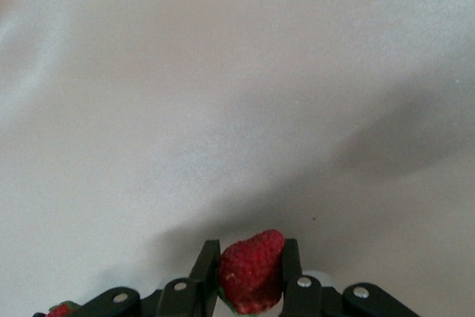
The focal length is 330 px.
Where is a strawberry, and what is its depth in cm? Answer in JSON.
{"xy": [250, 279], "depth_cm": 12.8}
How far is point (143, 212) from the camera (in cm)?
28.9
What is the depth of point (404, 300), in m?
0.235
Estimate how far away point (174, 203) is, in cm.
27.7
